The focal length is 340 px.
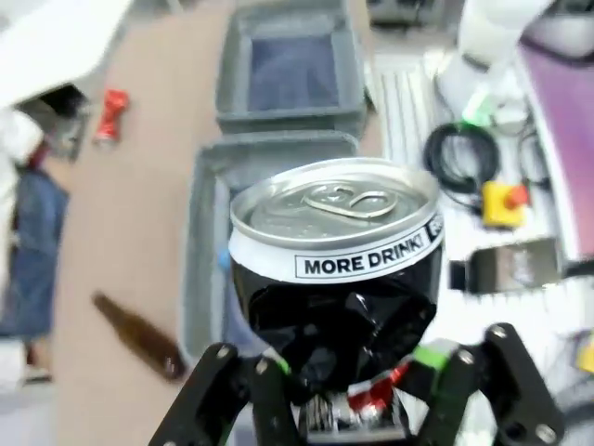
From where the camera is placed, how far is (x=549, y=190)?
0.565 m

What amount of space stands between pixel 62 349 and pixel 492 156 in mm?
910

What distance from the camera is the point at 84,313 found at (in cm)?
49.7

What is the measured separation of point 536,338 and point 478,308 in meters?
0.146

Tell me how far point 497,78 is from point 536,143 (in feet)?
0.610

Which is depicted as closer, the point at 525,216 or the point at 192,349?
the point at 192,349

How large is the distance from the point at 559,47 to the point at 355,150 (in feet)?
2.231

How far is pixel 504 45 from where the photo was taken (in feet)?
1.423

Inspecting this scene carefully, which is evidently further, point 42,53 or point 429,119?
point 42,53

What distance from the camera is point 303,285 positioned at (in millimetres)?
84

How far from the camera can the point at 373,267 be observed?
0.266ft

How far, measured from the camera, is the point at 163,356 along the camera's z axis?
16.35 inches

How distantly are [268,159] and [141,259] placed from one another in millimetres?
264

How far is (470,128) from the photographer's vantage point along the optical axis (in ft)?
1.982

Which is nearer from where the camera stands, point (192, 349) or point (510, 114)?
point (192, 349)

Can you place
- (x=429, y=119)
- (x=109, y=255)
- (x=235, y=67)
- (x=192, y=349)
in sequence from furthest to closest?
(x=429, y=119), (x=235, y=67), (x=109, y=255), (x=192, y=349)

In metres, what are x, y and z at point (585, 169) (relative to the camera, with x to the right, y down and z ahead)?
(0.584, -0.119, 0.493)

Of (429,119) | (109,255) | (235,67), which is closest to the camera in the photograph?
(109,255)

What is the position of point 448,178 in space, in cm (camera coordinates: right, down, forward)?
(29.0, -9.4, 59.5)

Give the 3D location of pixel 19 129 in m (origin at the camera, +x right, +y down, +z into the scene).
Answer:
(-0.614, -0.217, 0.534)

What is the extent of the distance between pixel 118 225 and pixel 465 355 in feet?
1.884

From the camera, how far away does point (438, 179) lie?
599 mm

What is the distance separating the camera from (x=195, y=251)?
0.414 meters
